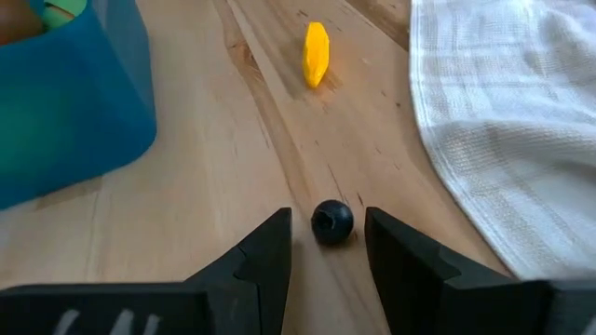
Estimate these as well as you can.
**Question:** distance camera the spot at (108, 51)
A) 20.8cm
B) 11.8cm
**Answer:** B)

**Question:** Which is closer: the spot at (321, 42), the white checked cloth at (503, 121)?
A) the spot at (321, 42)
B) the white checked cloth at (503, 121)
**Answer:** B)

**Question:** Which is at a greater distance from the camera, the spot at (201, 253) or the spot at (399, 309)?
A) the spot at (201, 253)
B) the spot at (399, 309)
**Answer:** A)

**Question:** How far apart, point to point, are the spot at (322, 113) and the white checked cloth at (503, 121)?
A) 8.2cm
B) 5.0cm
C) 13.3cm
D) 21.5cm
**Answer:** A)

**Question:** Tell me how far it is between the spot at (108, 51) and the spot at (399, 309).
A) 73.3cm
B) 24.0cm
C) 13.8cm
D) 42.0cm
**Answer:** C)

